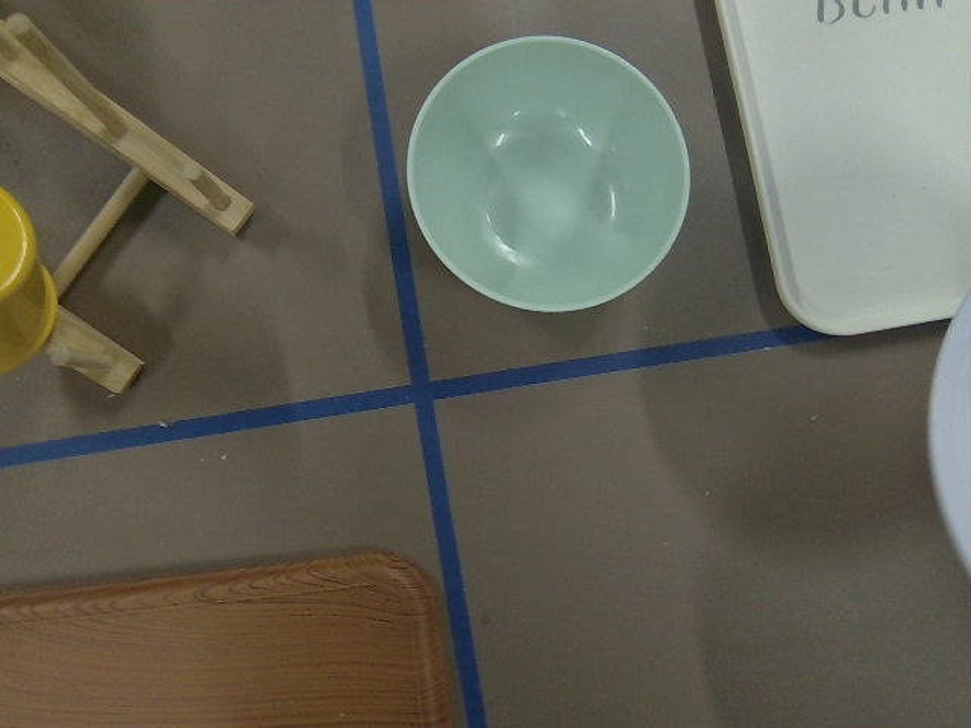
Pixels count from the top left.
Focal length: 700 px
Suppose the yellow cup gets nudged to the right in the picture; would it end up more centred?
=> Yes
Where, right or left, would the yellow cup be in a left-right mirrored copy of the picture?
=> Right
